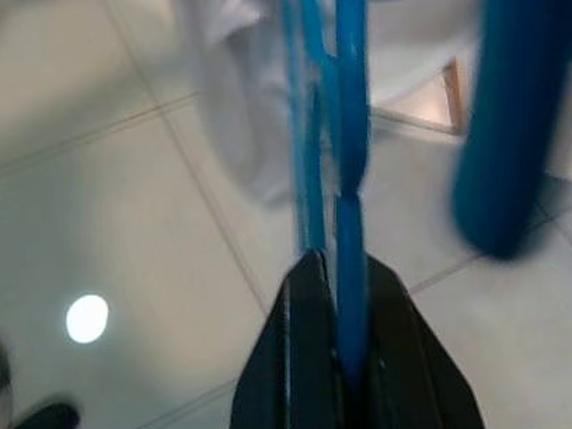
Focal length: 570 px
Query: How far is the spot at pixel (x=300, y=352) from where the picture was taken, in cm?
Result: around 7.5 centimeters
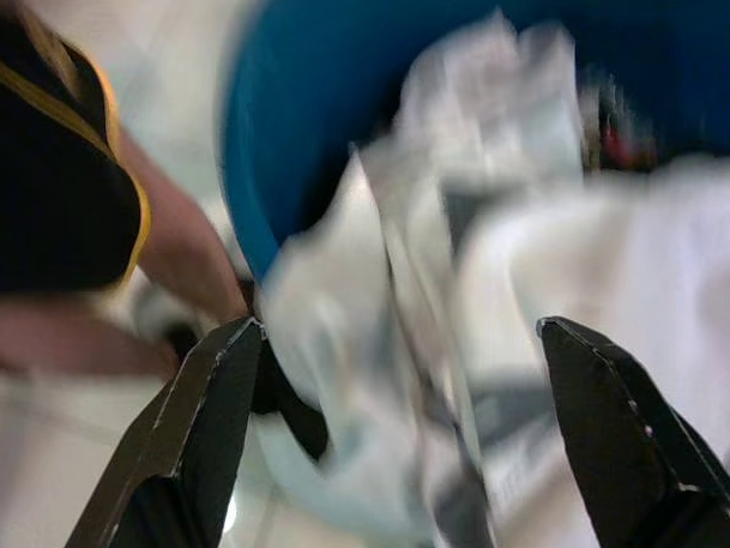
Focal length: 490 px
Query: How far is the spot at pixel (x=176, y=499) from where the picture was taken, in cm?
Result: around 6.8 centimeters
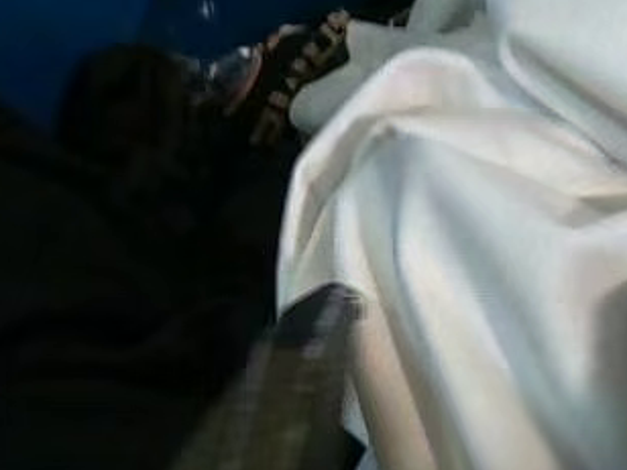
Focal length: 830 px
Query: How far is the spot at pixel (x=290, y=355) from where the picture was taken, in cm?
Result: around 9.2 centimeters
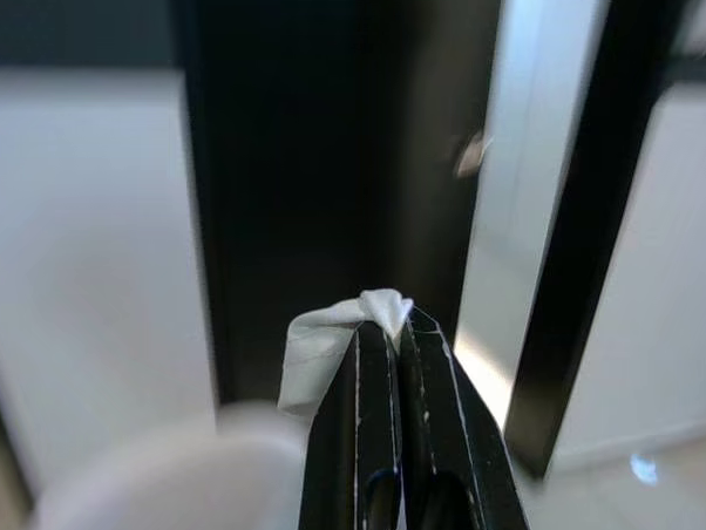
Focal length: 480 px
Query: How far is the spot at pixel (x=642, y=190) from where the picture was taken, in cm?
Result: around 88.7 centimeters
